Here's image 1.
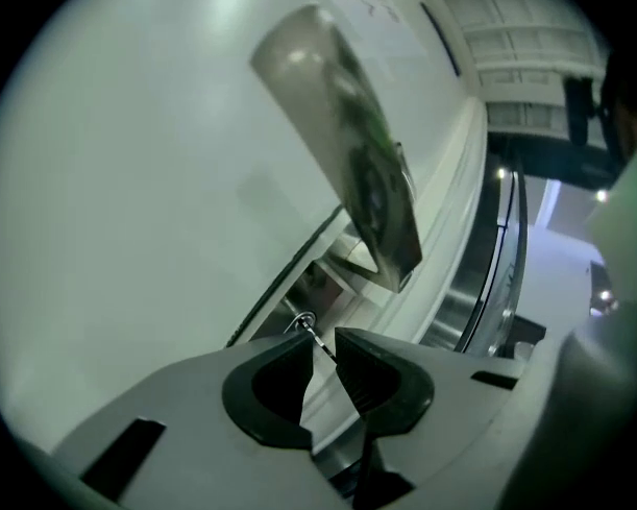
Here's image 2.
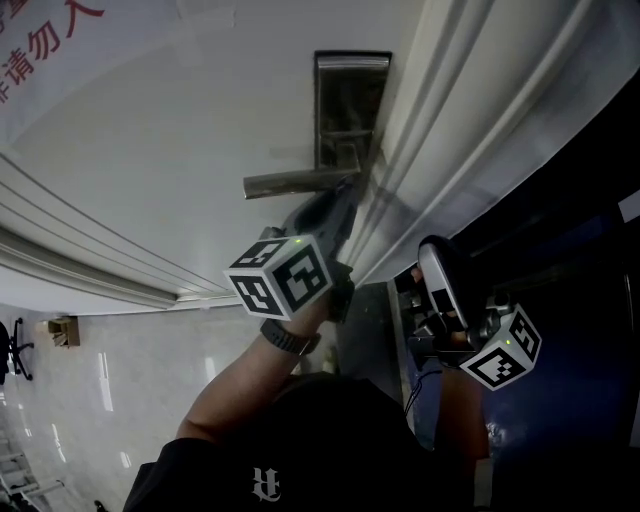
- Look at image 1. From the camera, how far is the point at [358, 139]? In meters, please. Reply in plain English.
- The camera's distance to the point at [358, 139] comes out to 0.034 m.
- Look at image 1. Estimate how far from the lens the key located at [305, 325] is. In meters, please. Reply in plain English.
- As far as I can tell, the key located at [305, 325] is 0.119 m from the camera.
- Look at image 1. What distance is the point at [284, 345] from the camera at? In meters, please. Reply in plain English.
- Along the camera's viewing axis, the point at [284, 345] is 0.082 m out.
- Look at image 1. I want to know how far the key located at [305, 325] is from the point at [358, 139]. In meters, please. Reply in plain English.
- The actual distance between the key located at [305, 325] and the point at [358, 139] is close to 0.122 m.
